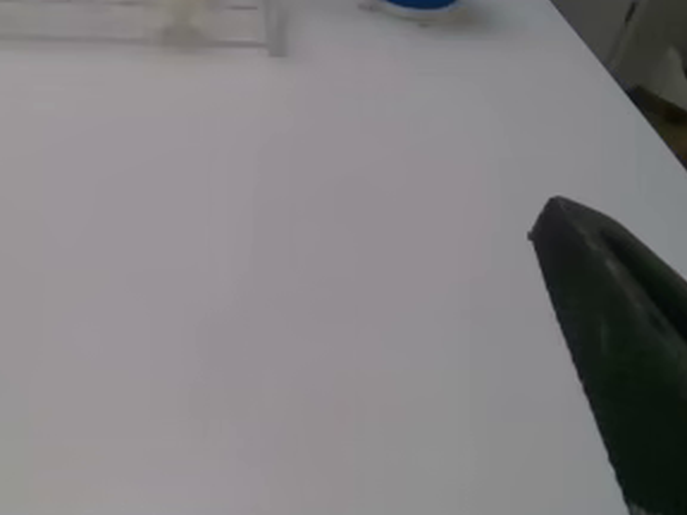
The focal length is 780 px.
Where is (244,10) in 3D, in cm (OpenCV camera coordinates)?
(-6.2, -15.4, 47.9)

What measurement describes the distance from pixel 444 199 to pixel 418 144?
0.147 ft

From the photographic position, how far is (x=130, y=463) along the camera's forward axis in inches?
9.69

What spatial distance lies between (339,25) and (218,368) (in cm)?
30.0

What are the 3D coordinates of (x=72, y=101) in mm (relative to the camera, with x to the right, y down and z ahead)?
(-146, -85, 400)

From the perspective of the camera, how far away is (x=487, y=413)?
0.292 metres

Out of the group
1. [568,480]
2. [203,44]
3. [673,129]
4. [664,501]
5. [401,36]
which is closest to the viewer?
[664,501]

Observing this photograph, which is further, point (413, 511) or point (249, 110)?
point (249, 110)

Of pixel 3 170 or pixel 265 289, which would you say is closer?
pixel 265 289

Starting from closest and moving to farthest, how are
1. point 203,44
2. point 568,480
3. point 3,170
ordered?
point 568,480 → point 3,170 → point 203,44

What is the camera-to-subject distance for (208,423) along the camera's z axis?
0.265m

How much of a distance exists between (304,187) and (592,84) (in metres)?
0.212

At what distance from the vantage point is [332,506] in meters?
0.250

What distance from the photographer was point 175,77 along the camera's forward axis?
0.432 meters

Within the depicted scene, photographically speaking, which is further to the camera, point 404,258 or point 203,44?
point 203,44

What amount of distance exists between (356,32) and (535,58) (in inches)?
4.33

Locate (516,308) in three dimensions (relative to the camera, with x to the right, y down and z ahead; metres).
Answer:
(0.067, 0.021, 0.336)

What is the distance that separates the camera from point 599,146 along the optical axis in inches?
17.46

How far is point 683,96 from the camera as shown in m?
1.833

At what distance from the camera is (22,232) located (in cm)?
31.9

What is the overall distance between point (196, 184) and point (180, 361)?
0.361ft

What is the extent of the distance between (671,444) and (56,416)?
20.9 centimetres

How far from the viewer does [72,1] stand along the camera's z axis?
0.447 metres
